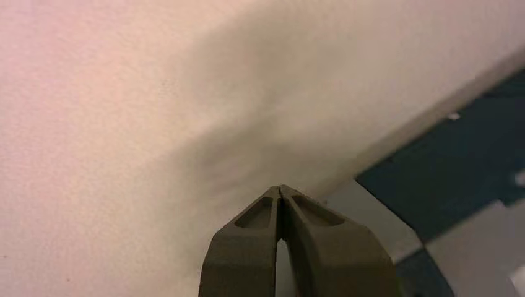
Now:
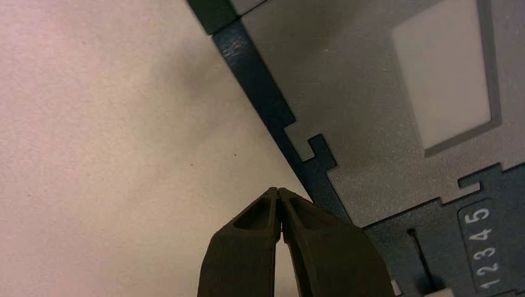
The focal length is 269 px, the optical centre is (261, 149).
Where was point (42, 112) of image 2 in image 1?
[140, 204]
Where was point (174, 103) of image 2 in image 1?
hidden
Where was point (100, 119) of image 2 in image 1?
[186, 222]
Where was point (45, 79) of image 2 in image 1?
[159, 180]
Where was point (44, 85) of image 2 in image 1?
[155, 184]
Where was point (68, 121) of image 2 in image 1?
[157, 216]
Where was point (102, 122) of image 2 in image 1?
[186, 224]
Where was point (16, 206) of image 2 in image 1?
[61, 281]
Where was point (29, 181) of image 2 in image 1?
[89, 260]
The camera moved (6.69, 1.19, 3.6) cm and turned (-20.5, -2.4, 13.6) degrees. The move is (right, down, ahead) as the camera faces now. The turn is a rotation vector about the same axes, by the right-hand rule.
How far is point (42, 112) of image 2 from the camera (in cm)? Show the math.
In image 1: (140, 204)
Lens distortion: small
Without the rotation = (140, 204) rotated by (20.5, 2.4, -13.6) degrees = (161, 132)
Disparity in x = 161 - 42 = 119 px
Pixels from centre = 161 - 261 = -100 px
Depth = (focal length * move right - pixels from centre * move ahead) / disparity = (269 * 6.69 - (-100) * 3.6) / 119 = (1799.61 - (-360)) / 119 = 2159.61 / 119 = 18.1 cm
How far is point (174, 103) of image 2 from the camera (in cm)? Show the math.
In image 1: hidden, so can't triangulate
Depth by eye ≈ 18.0 cm
